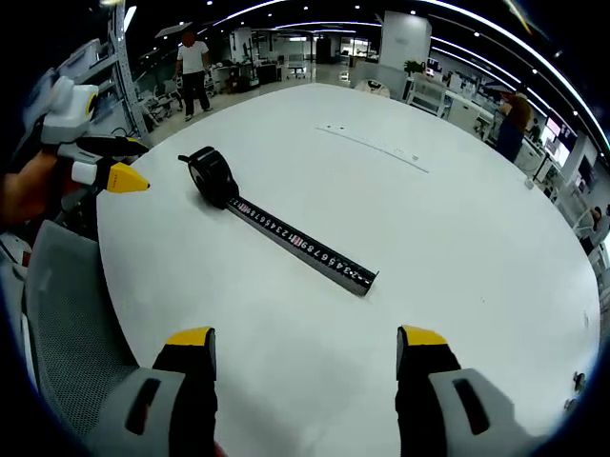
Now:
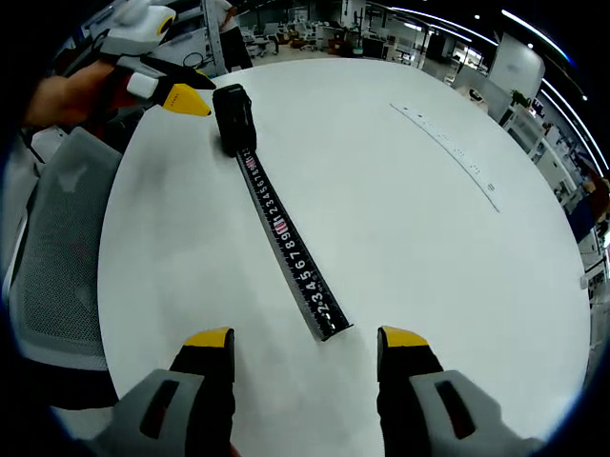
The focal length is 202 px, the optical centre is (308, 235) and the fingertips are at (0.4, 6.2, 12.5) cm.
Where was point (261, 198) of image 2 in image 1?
[270, 229]
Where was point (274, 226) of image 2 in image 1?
[292, 242]
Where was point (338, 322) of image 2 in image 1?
[367, 278]
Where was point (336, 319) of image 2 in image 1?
[366, 276]
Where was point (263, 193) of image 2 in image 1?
[269, 225]
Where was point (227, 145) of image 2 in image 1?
[215, 200]
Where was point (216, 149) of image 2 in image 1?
[203, 206]
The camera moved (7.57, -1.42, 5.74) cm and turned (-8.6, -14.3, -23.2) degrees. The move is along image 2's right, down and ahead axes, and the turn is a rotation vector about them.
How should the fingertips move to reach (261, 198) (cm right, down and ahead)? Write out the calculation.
Match in image 1: (270, 229)
Lens distortion: small
With the camera's turn undone = (270, 229) rotated by (8.6, 14.3, 23.2) degrees = (331, 195)
Disparity in x = 331 - 261 = 70 px
Pixels from centre = 331 - 308 = 23 px
Depth = (focal length · move right - pixels from centre · move ahead) / disparity = (202 · 7.57 - 23 · 5.74) / 70 = (1529.14 - 132.02) / 70 = 1397.12 / 70 = 20.0 cm
Right of the camera ≈ -4.8 cm
Down from the camera ≈ -3.8 cm
Offset = (right, down, depth) - fingertips = (-4.8, -3.8, 20.0) - (0.4, 6.2, 12.5) = (-5.2, -10.0, 7.5) cm
Would closing now pinch that exact spot? no
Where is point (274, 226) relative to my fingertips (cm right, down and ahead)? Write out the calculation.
Match in image 1: (292, 242)
Lens distortion: small
With the camera's turn undone = (292, 242) rotated by (8.6, 14.3, 23.2) degrees = (346, 215)
Disparity in x = 346 - 274 = 72 px
Pixels from centre = 346 - 308 = 38 px
Depth = (focal length · move right - pixels from centre · move ahead) / disparity = (202 · 7.57 - 38 · 5.74) / 72 = (1529.14 - 218.12) / 72 = 1311.02 / 72 = 18.2 cm
Right of the camera = (x - centre x) · depth / focal length = (274 - 308) · 18.2 / 202 = -3.1 cm
Down from the camera = (y - centre y) · depth / focal length = (226 - 235) · 18.2 / 202 = -0.8 cm
Offset = (right, down, depth) - fingertips = (-3.1, -0.8, 18.2) - (0.4, 6.2, 12.5) = (-3.5, -7.0, 5.7) cm
Would closing now pinch that exact spot? no
